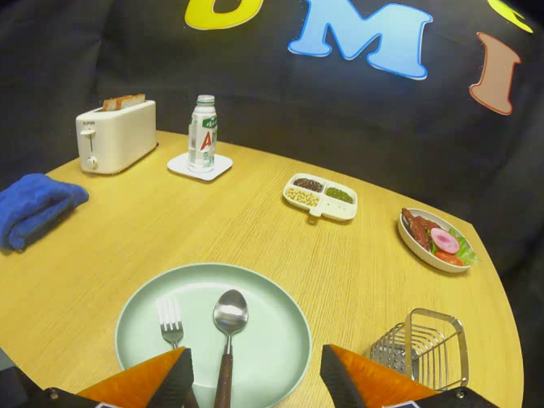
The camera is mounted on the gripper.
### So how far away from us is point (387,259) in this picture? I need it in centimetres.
42

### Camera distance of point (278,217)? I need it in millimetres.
476

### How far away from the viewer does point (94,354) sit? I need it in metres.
0.18

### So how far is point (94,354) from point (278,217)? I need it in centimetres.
38

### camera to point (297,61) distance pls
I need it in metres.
0.64

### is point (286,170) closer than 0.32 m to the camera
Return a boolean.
false

